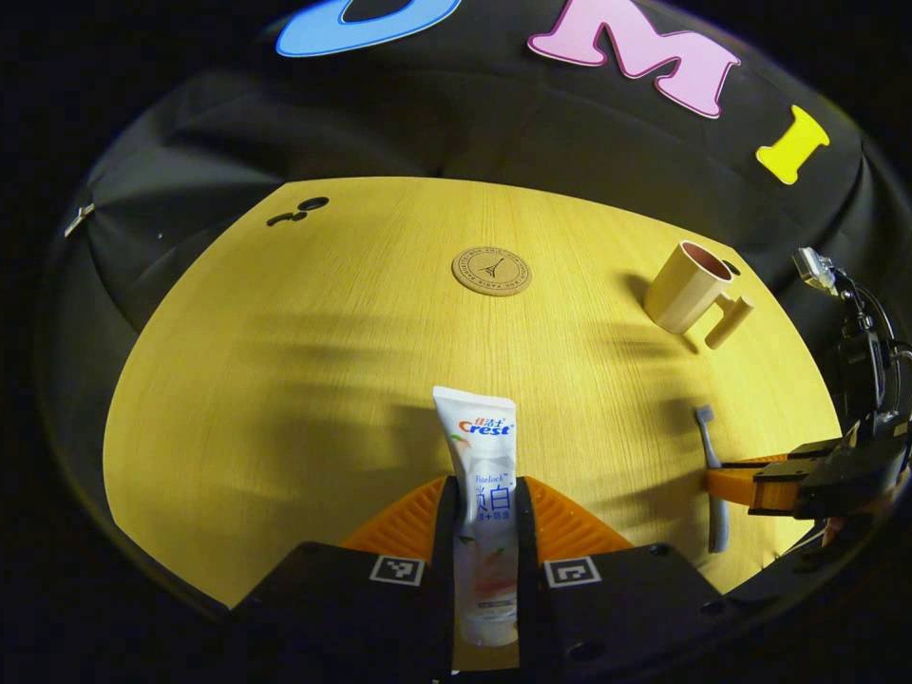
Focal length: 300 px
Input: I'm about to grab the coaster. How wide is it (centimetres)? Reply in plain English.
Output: Around 9.3 cm across.
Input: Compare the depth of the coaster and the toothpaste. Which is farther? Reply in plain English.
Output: I'd go with the coaster.
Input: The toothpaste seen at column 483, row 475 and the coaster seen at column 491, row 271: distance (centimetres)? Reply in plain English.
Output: Roughly 27.2 cm in a straight line.
